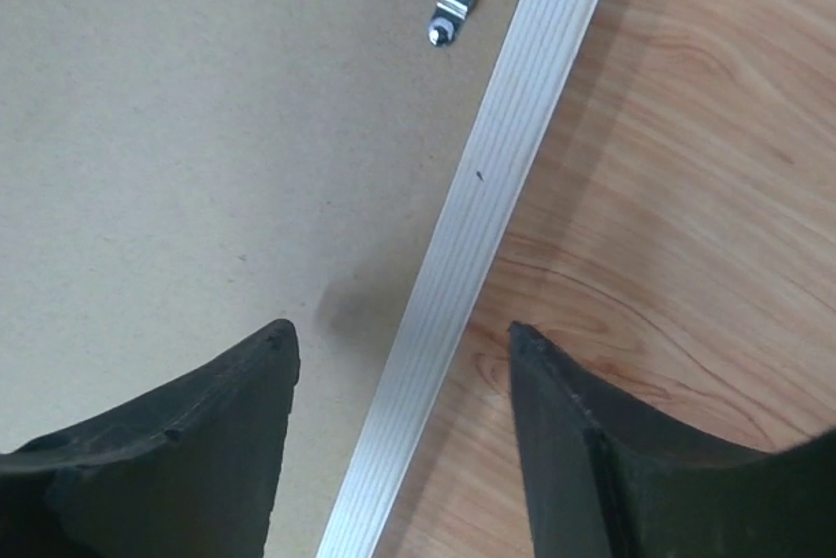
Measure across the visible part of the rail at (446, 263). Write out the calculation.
Real span ≈ 1.7 cm
Edge pixels: (426, 255), (484, 278)
Span in the image = sqrt((484 - 426)^2 + (278 - 255)^2) = 62 px
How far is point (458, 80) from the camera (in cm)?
14.6
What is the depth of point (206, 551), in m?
0.086
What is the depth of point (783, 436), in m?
0.154
